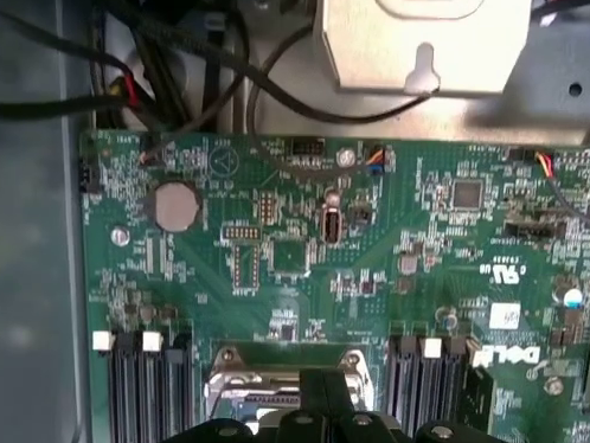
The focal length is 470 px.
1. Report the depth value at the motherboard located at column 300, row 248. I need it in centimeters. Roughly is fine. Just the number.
20
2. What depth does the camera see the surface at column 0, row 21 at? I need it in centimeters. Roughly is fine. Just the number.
14
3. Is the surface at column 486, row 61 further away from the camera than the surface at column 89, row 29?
No
